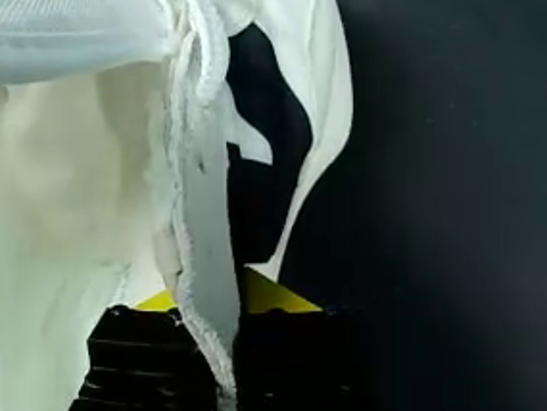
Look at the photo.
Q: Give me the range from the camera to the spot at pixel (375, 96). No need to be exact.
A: 21cm
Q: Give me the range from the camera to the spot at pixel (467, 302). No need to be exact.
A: 20cm
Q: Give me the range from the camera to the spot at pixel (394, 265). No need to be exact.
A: 21cm
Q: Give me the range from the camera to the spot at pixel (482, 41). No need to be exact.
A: 20cm
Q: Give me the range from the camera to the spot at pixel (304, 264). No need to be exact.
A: 21cm
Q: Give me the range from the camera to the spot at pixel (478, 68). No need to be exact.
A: 20cm
